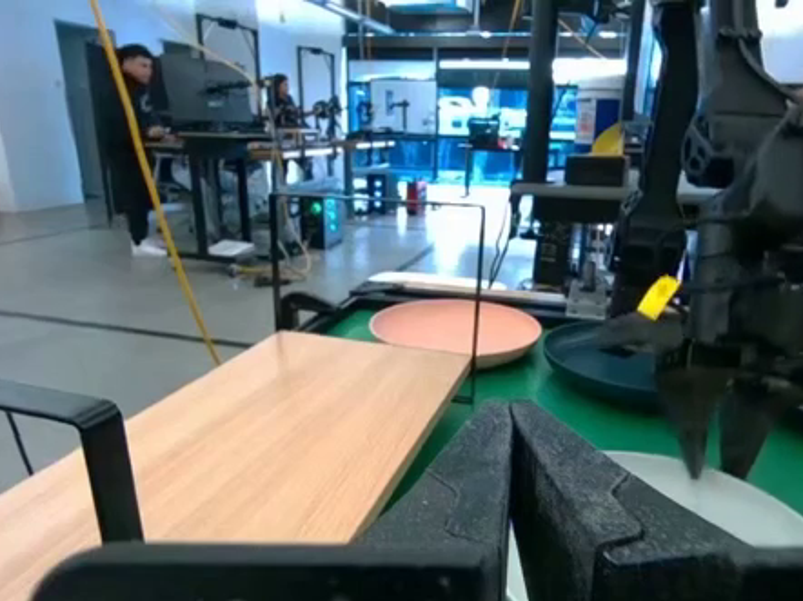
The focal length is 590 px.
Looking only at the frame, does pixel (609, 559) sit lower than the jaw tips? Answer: Yes
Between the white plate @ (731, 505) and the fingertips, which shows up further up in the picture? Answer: The fingertips
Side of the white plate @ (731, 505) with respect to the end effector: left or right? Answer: Right
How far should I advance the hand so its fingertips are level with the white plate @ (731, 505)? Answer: 22.7 centimeters
